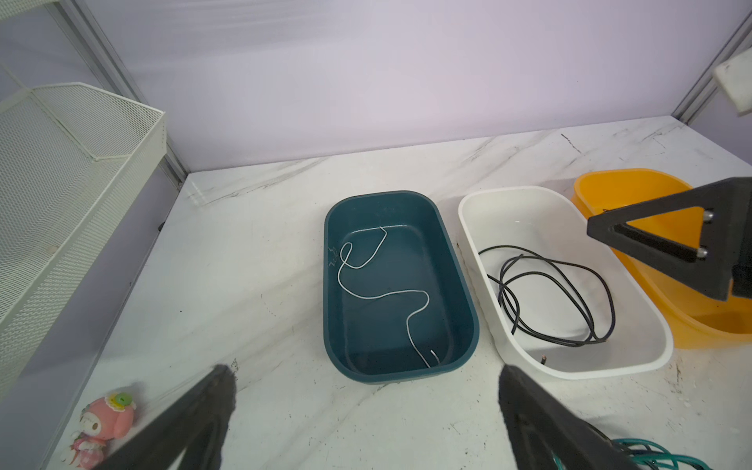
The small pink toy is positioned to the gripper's left.
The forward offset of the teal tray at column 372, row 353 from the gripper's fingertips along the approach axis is 0.164 m.
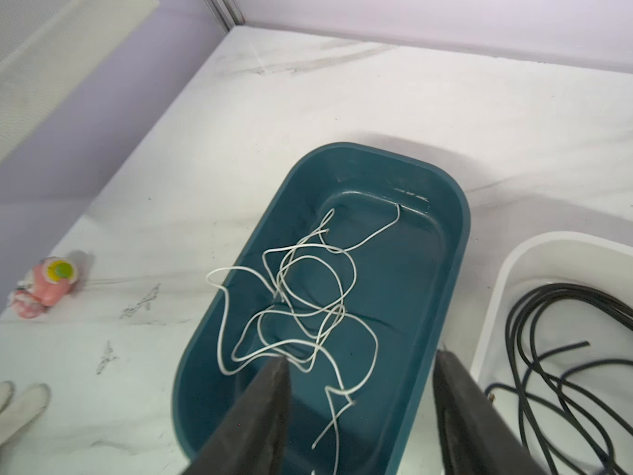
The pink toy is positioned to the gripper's left.
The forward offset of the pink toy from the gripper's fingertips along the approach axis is 0.199 m.
